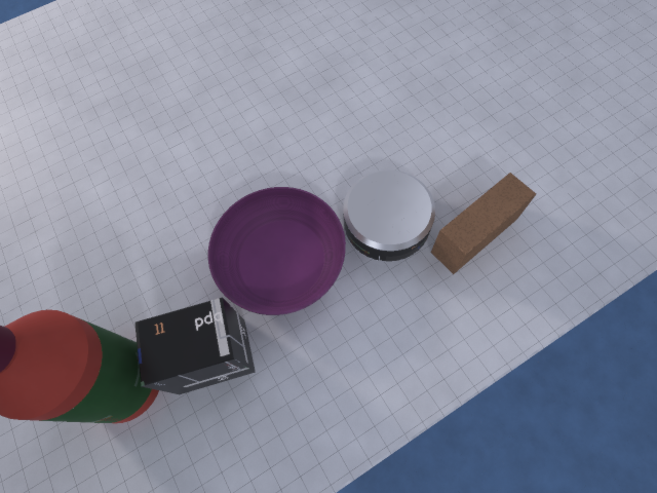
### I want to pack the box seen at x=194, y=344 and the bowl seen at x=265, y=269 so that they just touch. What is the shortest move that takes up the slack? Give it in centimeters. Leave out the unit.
0.4

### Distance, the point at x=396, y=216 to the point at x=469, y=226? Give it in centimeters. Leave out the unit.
6.4

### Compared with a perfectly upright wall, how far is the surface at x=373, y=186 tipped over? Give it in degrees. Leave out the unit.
90

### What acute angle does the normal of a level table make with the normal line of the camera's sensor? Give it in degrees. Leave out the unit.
24

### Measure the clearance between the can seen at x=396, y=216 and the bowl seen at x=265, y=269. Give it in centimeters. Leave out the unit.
0.6

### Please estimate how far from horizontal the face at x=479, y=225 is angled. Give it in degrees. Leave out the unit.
0

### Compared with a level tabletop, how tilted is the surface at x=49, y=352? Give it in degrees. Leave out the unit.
57

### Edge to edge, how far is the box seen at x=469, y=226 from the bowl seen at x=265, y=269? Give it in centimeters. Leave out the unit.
8.1

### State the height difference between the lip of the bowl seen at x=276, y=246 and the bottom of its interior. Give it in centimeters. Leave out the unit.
3.0

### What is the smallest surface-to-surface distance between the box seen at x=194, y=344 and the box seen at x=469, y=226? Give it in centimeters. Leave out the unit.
18.6

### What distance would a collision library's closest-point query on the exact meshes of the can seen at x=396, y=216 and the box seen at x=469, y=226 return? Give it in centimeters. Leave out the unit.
0.9

